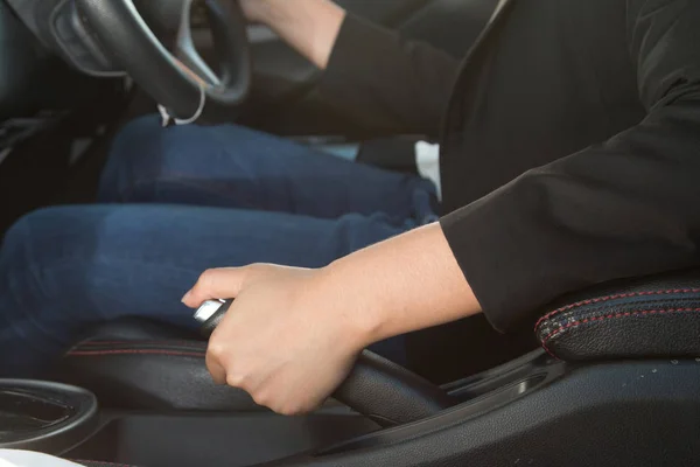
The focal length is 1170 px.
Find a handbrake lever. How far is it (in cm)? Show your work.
Location: (365, 381)
Edge pixels: (195, 313), (449, 406)
Apparent size = sqrt((449 - 195)**2 + (406 - 313)**2) = 270 px
Real size ~ 18.5 cm
Distance = focal length * real size / apparent size = 1170 * 18.5 / 270 = 80.2 cm
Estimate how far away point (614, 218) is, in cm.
71.6
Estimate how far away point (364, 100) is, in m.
1.181
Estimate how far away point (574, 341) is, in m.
0.717
